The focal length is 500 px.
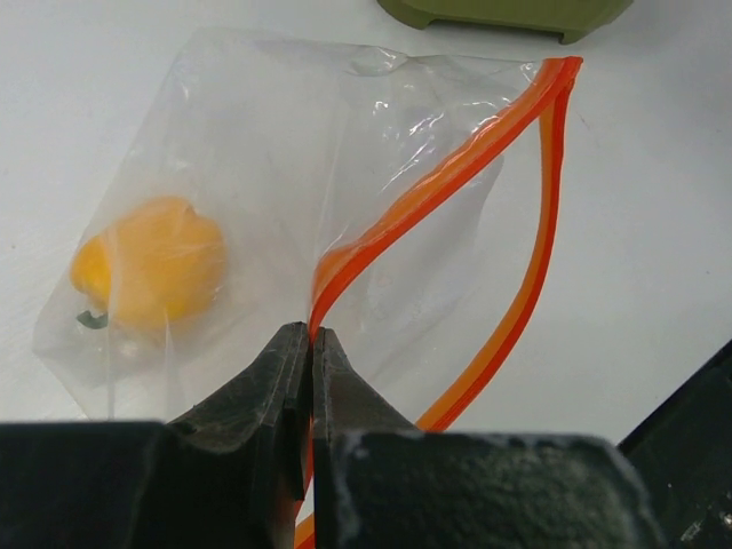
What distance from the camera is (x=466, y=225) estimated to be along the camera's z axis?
391mm

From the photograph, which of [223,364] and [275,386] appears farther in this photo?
[223,364]

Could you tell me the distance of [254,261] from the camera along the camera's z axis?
36.1 cm

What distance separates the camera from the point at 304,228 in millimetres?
380

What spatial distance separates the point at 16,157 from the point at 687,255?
531 millimetres

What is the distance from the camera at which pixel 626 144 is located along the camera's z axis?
45.7 cm

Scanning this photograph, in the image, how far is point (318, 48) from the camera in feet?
1.348

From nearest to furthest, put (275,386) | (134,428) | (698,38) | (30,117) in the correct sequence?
(134,428) < (275,386) < (30,117) < (698,38)

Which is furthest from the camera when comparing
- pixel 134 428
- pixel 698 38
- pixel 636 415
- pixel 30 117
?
pixel 698 38

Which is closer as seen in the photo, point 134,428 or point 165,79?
point 134,428

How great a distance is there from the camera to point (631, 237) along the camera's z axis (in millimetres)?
429

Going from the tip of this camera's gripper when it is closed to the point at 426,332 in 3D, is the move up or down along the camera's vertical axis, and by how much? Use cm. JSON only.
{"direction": "down", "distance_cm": 2.3}

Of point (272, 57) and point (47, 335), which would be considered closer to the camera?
point (47, 335)

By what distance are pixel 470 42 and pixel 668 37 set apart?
214 millimetres

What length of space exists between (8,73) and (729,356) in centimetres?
59.7

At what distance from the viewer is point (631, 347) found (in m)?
0.399

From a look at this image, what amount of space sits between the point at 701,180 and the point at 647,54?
0.439ft

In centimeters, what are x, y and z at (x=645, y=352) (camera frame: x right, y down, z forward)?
(21.6, 6.1, 40.0)

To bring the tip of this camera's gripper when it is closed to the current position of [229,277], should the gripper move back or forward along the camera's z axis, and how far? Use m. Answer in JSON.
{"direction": "forward", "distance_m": 0.204}

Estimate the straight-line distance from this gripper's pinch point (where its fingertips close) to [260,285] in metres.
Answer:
0.217

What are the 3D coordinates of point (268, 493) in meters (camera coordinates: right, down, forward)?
(-0.014, 0.031, 0.068)

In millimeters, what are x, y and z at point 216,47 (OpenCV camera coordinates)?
(-120, -181, 389)

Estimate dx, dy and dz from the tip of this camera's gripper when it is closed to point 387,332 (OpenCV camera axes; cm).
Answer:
(3.1, 2.3, 20.4)

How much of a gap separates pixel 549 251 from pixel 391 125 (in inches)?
6.46

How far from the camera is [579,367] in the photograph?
383 millimetres

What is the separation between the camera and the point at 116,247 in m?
0.318

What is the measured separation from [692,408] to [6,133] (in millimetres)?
547
